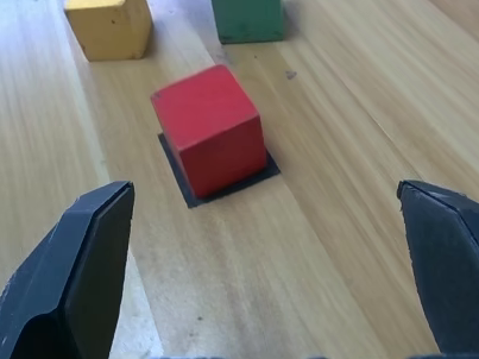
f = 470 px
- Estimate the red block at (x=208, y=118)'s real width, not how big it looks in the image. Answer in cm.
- 4.1 centimetres.
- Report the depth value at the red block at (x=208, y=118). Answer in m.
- 0.207 metres.
